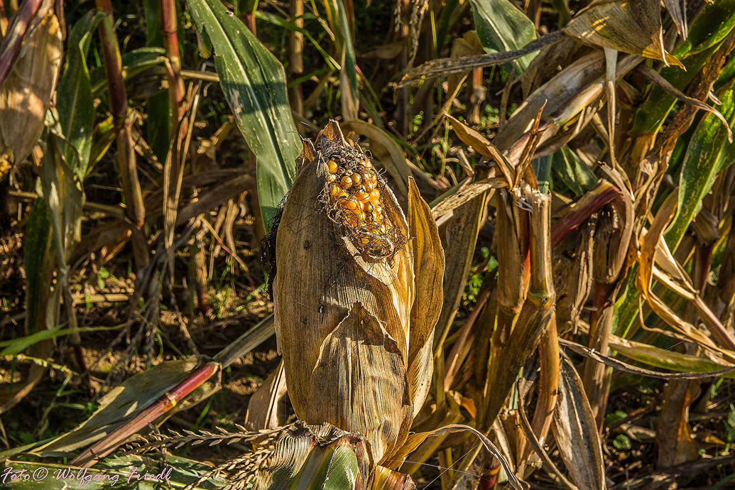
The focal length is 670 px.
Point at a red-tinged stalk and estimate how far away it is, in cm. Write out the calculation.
Pixel: (181, 389)
Opposite edges: (75, 464), (273, 323)
Size in pixels = √((273 − 75)² + (464 − 323)²) = 243 px
Physical size ≈ 17.3 cm
Depth = focal length × physical size / size in pixels = 670 × 17.3 / 243 = 47.7 cm
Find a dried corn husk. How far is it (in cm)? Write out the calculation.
Pixel: (355, 301)
Opposite edges: (332, 121), (376, 462)
Size in pixels = √((376 − 332)² + (462 − 121)²) = 344 px
Physical size ≈ 19.4 cm
Depth = focal length × physical size / size in pixels = 670 × 19.4 / 344 = 37.8 cm
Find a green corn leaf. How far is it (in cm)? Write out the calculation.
Pixel: (77, 95)
Opposite edges: (74, 172), (85, 15)
Size in pixels = √((85 − 74)² + (172 − 15)²) = 157 px
Physical size ≈ 16.1 cm
Depth = focal length × physical size / size in pixels = 670 × 16.1 / 157 = 68.7 cm
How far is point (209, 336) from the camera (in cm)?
93.1
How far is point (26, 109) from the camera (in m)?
0.59
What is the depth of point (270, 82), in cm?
58.7
